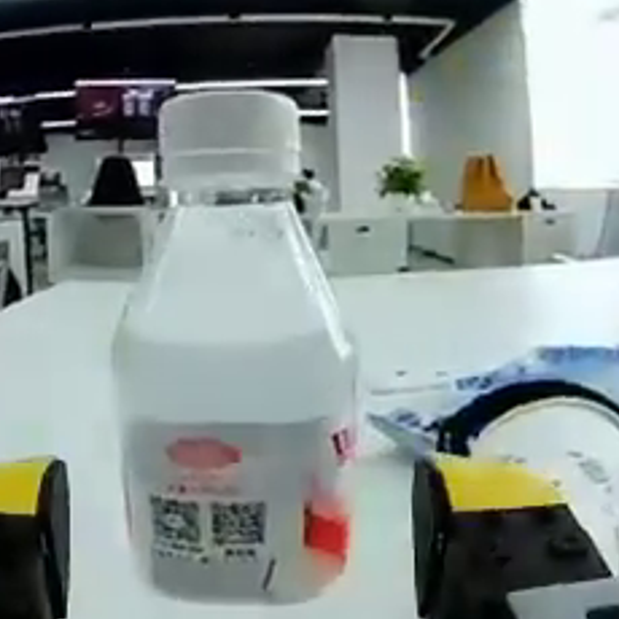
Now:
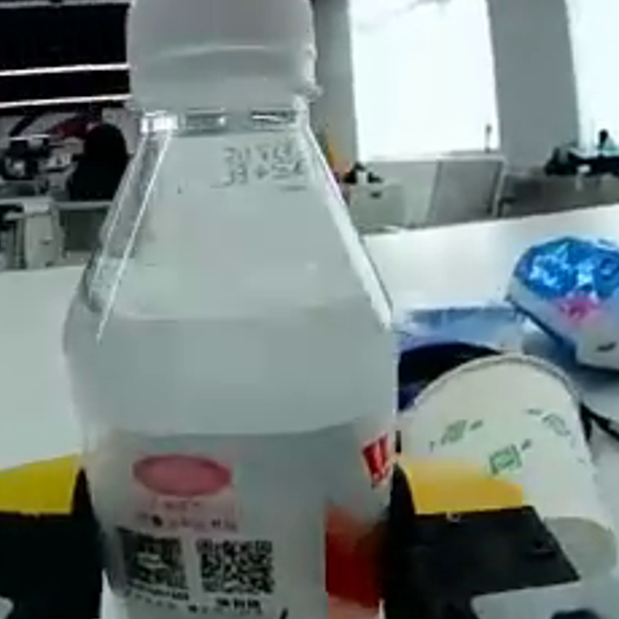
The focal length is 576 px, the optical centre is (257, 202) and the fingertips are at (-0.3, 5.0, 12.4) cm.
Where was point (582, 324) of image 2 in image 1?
out of view
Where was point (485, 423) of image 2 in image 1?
[527, 461]
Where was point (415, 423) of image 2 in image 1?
[475, 452]
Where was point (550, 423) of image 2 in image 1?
[586, 469]
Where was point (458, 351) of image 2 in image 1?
[552, 389]
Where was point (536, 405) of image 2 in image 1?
[580, 447]
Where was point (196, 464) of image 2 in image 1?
[213, 446]
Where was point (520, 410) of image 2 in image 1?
[563, 451]
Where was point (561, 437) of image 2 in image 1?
[595, 482]
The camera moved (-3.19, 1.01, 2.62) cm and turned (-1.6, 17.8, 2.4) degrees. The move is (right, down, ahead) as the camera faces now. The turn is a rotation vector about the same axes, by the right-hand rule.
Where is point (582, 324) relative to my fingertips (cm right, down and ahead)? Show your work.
Same point in image 1: out of view, so can't triangulate
Depth ~ 30.3 cm
Right of the camera ~ 19.7 cm
Down from the camera ~ 7.4 cm
Offset = (right, down, depth) - fingertips = (19.7, 7.4, 30.3) - (-0.3, 5.0, 12.4) = (20.0, 2.4, 17.9) cm
Between the fingers? no
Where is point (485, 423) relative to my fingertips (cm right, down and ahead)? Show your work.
Same point in image 1: (527, 461)
Lens distortion: too large to triangulate
Depth ~ 16.5 cm
Right of the camera ~ 7.4 cm
Down from the camera ~ 7.1 cm
Offset = (right, down, depth) - fingertips = (7.4, 7.1, 16.5) - (-0.3, 5.0, 12.4) = (7.7, 2.1, 4.1) cm
Between the fingers? no
